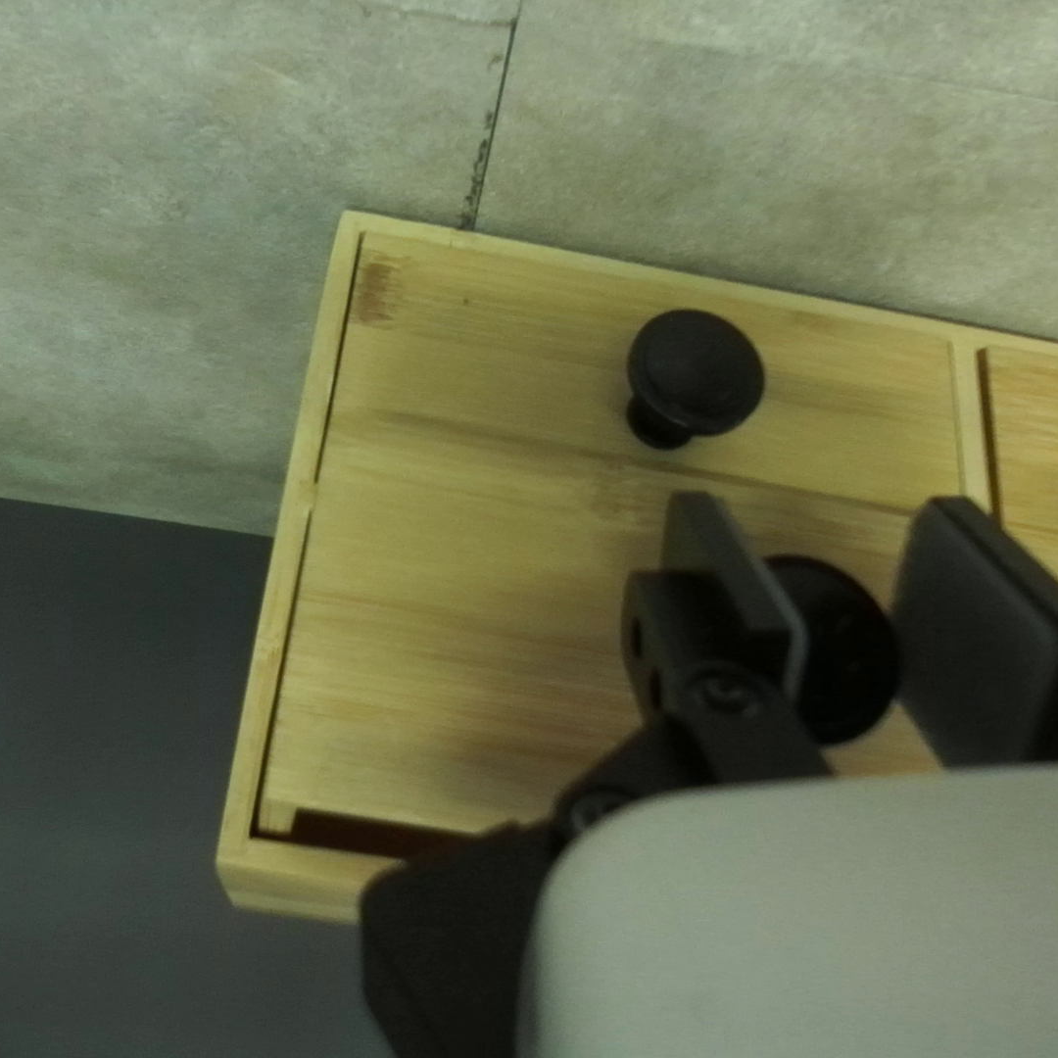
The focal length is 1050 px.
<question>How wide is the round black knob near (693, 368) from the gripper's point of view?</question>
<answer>0.028 metres</answer>
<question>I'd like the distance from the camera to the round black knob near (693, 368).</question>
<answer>0.213 metres</answer>
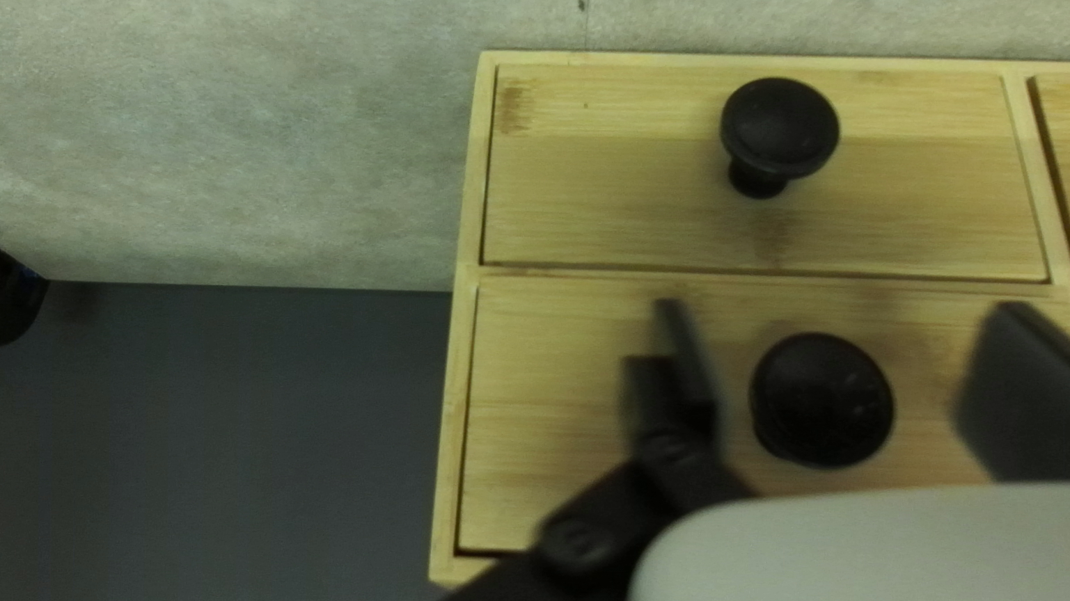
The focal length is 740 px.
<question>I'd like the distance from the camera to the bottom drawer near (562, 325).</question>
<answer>0.193 metres</answer>
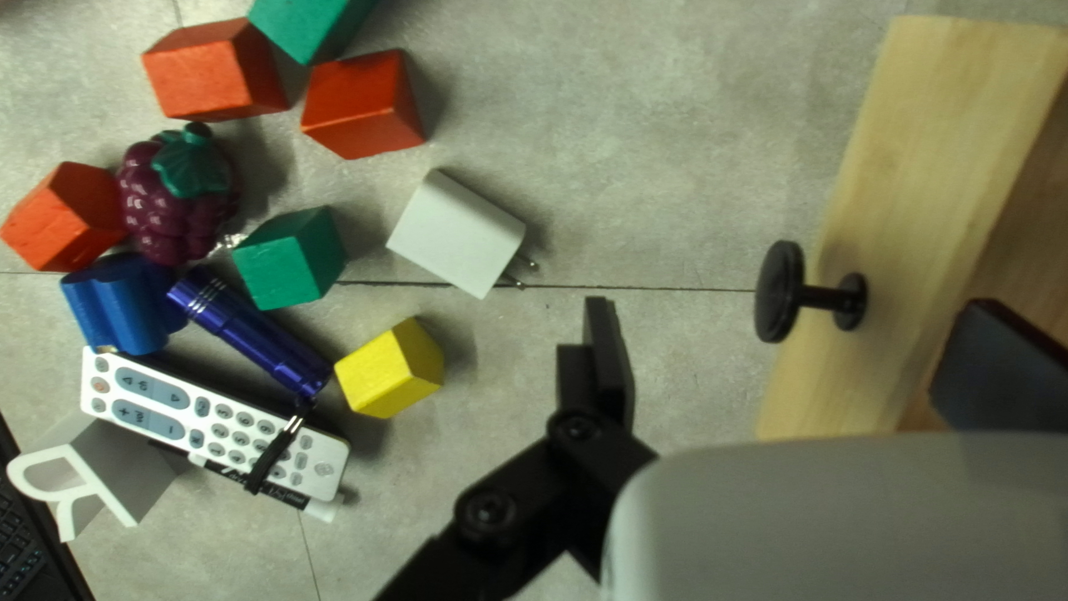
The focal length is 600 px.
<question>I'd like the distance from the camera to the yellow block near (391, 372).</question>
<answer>0.292 metres</answer>
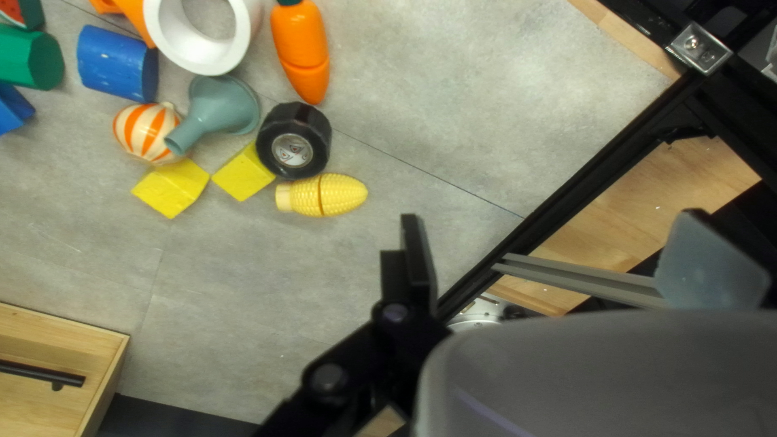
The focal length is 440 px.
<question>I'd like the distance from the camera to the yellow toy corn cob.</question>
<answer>0.367 metres</answer>
